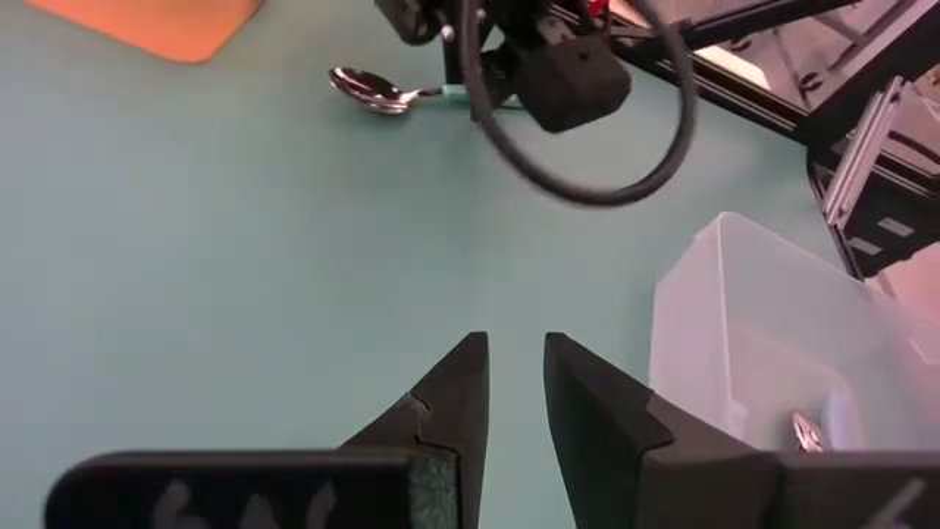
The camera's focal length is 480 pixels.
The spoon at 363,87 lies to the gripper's left.
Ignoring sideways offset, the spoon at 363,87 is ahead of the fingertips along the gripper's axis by 0.228 metres.
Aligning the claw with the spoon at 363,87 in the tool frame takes 0.082 metres left and 0.061 metres up.
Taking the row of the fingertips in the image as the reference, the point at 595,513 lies below it.
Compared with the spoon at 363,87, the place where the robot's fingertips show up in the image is lower.
